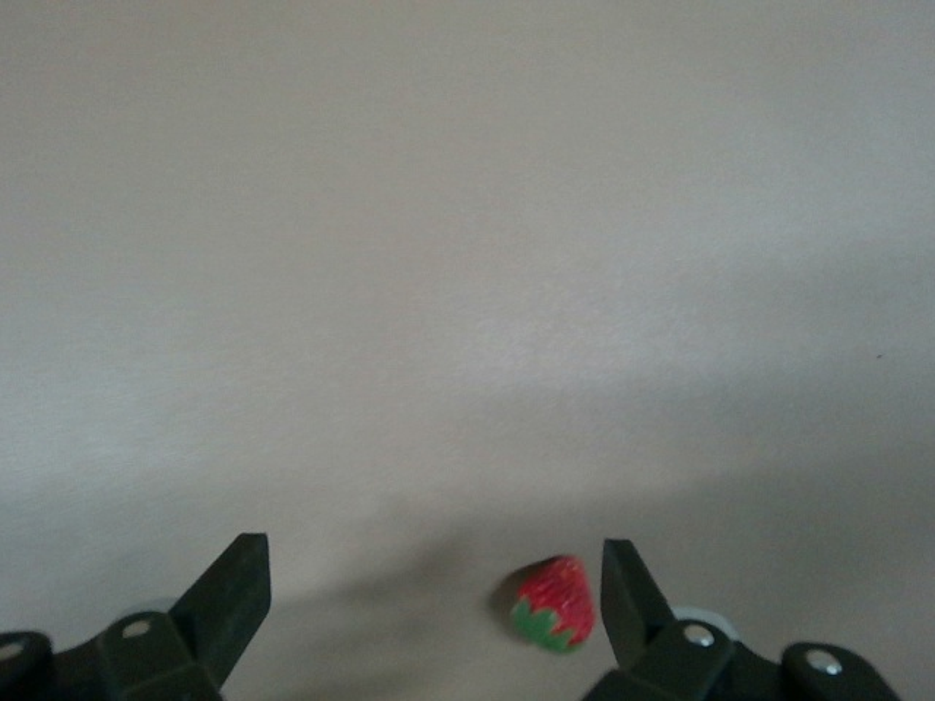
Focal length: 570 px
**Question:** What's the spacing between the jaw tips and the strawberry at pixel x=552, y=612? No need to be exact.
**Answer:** It's 76 millimeters.

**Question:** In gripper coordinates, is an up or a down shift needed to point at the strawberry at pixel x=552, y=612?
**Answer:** Move the gripper down.

